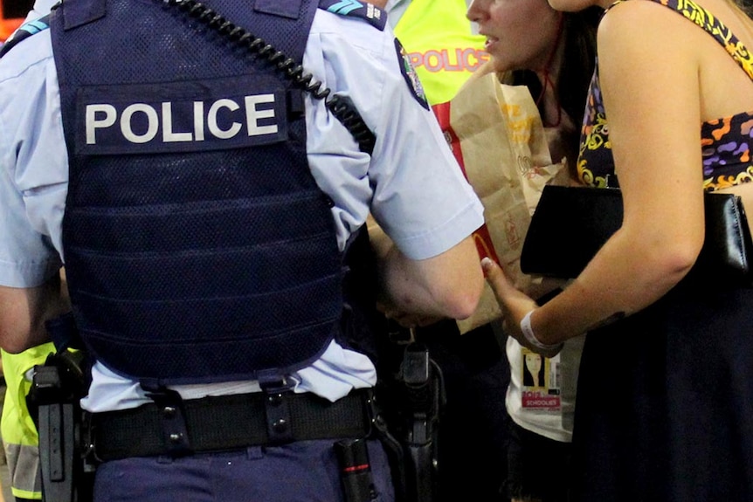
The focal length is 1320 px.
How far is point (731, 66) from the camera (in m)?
1.620
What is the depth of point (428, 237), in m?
1.604
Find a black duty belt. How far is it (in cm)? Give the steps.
Position in the image: (227, 423)
Edge pixels: (91, 436), (369, 410)
Span in the image = √((369 - 91)² + (436 - 410)²) = 279 px
Actual span ≈ 34.0 cm
Depth = focal length · actual span / span in the image = 1320 · 34.0 / 279 = 160.9 cm
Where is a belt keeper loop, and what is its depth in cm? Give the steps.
Position in the image: (172, 421)
Edge pixels: (162, 387), (183, 456)
Span in the image = √((183 - 162)² + (456 - 387)²) = 72 px
Actual span ≈ 8.8 cm
Depth = focal length · actual span / span in the image = 1320 · 8.8 / 72 = 161.3 cm
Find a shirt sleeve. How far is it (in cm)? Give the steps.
Position in the image: (400, 147)
Edge pixels: (320, 11), (437, 254)
Span in the image = √((437 - 320)² + (254 - 11)²) = 270 px
Actual span ≈ 31.9 cm
Depth = focal length · actual span / span in the image = 1320 · 31.9 / 270 = 156.0 cm
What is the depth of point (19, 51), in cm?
154.9
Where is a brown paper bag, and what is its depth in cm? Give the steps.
Position in the image: (499, 173)
Edge pixels: (492, 73), (500, 316)
Span in the image = √((500 - 492)² + (316 - 73)²) = 243 px
Actual span ≈ 34.8 cm
Depth = focal length · actual span / span in the image = 1320 · 34.8 / 243 = 189.0 cm
